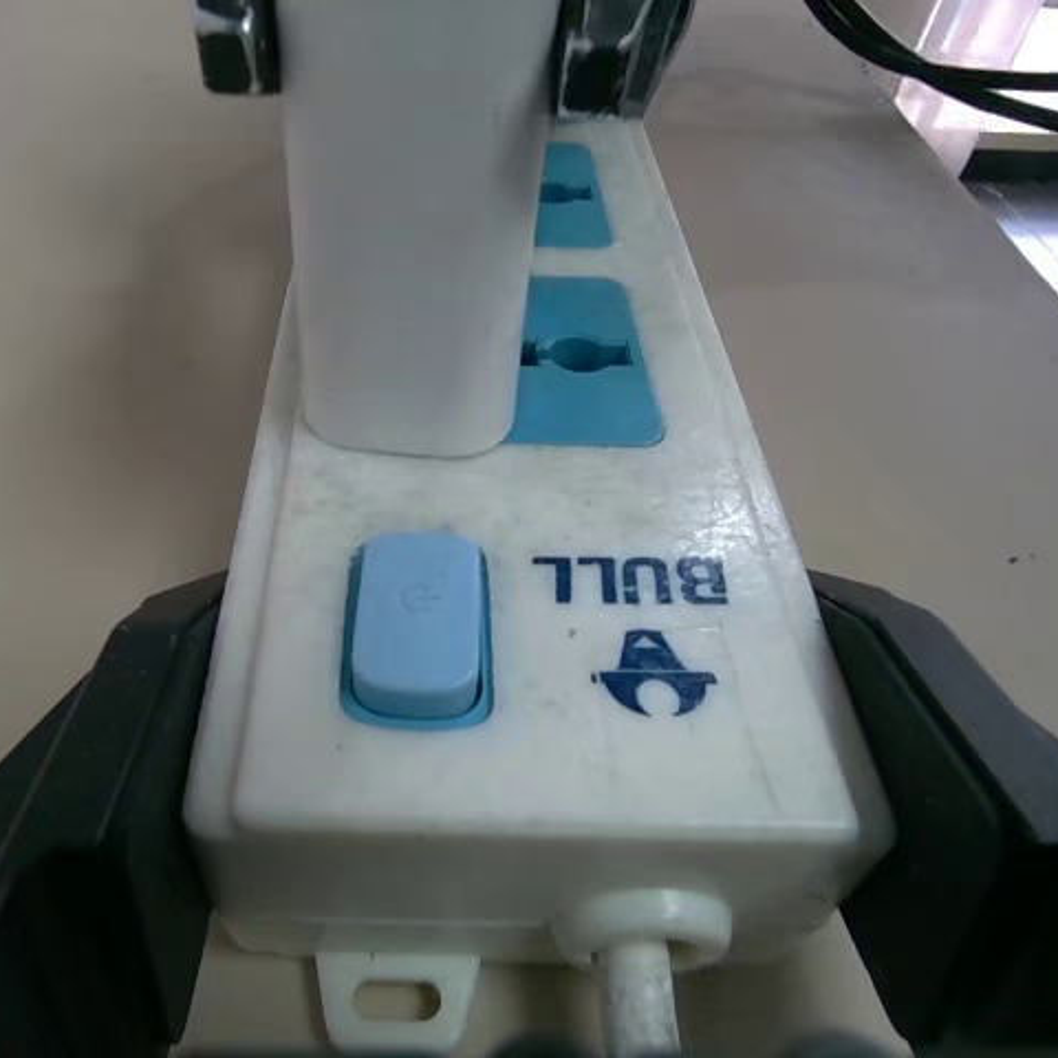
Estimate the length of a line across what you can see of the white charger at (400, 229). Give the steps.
True size ≈ 2.2 cm
Opposite edges: (292, 229), (534, 229)
Size in the image = 534 - 292 = 242 px
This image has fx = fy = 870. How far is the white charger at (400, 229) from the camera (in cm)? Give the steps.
Depth = focal length · true size / size in the image = 870 · 2.2 / 242 = 7.9 cm
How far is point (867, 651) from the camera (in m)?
0.076
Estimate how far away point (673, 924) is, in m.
0.073
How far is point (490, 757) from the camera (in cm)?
7.2
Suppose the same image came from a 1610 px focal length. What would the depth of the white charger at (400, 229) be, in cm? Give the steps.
Depth = focal length · true size / size in the image = 1610 · 2.2 / 242 = 14.6 cm
